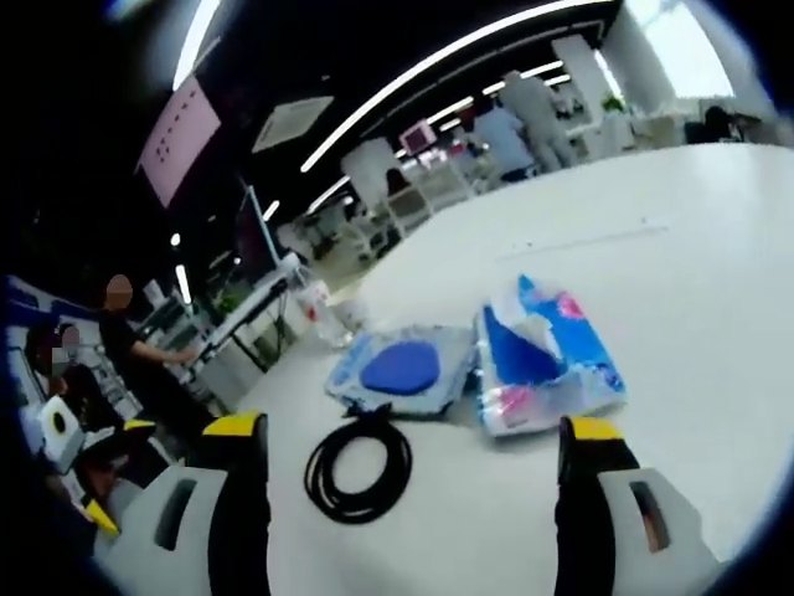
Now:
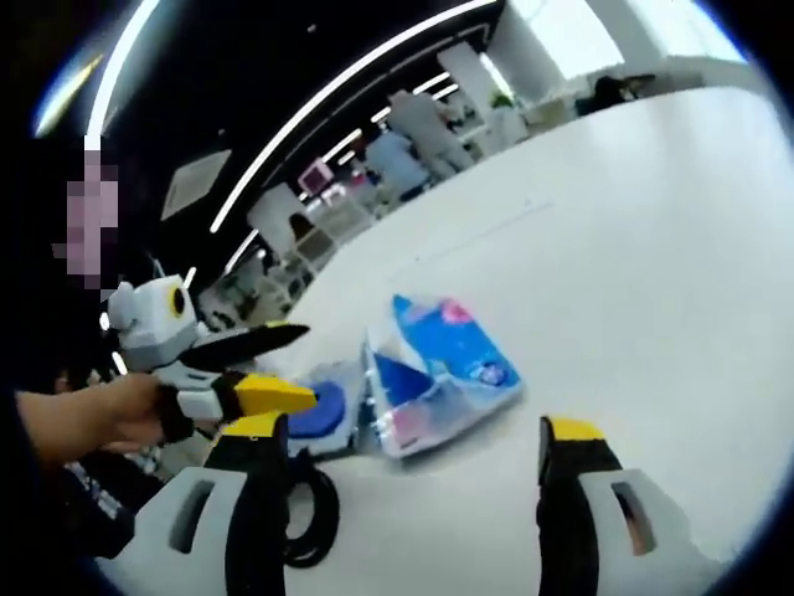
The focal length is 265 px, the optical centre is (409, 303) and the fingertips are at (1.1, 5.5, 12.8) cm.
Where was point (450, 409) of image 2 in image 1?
[567, 399]
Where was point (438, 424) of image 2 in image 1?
[553, 410]
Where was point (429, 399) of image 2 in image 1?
[554, 385]
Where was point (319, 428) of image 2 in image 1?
[408, 388]
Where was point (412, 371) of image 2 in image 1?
[543, 355]
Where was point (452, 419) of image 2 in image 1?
[565, 409]
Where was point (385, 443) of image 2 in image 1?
[487, 418]
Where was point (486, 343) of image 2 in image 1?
[598, 344]
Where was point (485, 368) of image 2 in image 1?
[597, 368]
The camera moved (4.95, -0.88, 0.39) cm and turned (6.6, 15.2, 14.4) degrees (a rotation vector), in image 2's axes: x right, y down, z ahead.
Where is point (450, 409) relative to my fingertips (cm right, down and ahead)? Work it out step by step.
Match in image 1: (567, 399)
Lens distortion: too large to triangulate
Estimated depth ≈ 14.7 cm
Right of the camera ≈ 2.4 cm
Down from the camera ≈ 6.3 cm
Offset = (right, down, depth) - fingertips = (2.4, 6.3, 14.7) - (1.1, 5.5, 12.8) = (1.3, 0.8, 1.9) cm
Between the fingers? no
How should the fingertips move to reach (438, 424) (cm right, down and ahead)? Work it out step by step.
Match in image 1: (553, 410)
Lens distortion: too large to triangulate
Estimated depth ≈ 14.8 cm
Right of the camera ≈ 1.7 cm
Down from the camera ≈ 7.3 cm
Offset = (right, down, depth) - fingertips = (1.7, 7.3, 14.8) - (1.1, 5.5, 12.8) = (0.6, 1.8, 2.0) cm
Between the fingers? no
